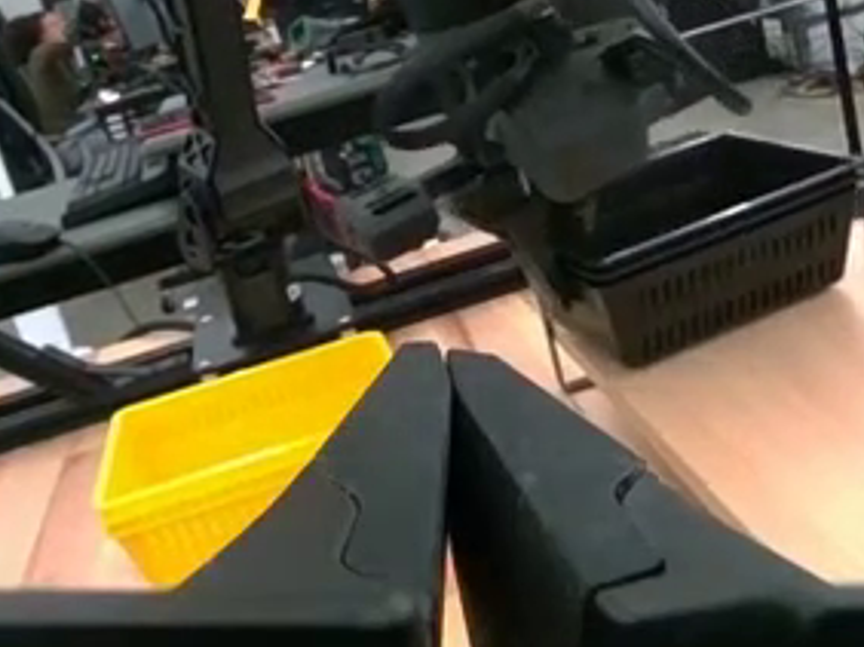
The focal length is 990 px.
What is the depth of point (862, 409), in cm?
44.0
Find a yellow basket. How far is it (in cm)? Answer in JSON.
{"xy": [185, 510], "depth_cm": 43.8}
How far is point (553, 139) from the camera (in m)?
0.429
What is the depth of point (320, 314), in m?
0.757
